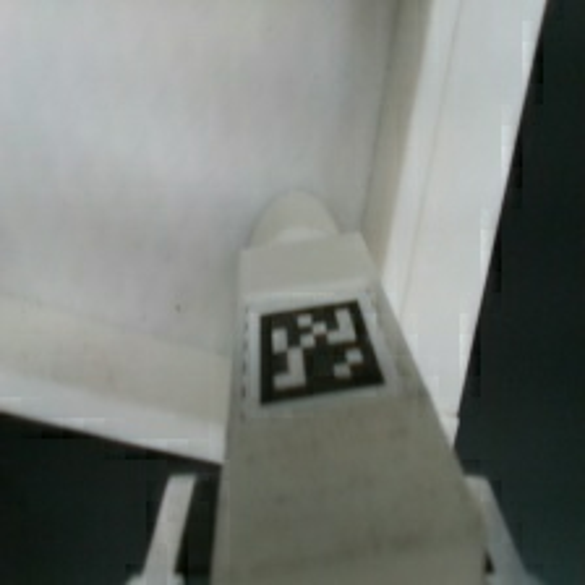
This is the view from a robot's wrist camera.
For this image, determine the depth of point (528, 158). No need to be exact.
About 14 cm.
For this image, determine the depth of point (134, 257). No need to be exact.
About 13 cm.
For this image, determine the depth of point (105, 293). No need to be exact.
About 13 cm.
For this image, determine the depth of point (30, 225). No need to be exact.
About 13 cm.
